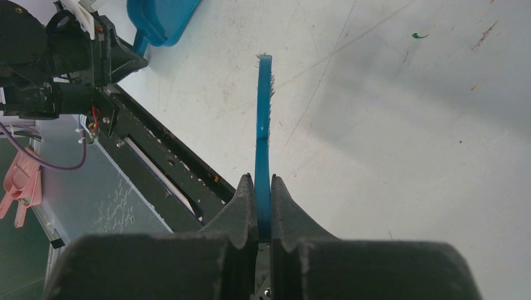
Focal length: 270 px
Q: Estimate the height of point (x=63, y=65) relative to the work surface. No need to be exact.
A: 135 mm
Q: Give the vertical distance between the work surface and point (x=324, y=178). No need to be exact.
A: 0 mm
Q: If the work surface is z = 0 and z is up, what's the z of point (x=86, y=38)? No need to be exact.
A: 115 mm
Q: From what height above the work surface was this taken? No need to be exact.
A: 277 mm
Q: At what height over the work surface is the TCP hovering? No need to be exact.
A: 156 mm
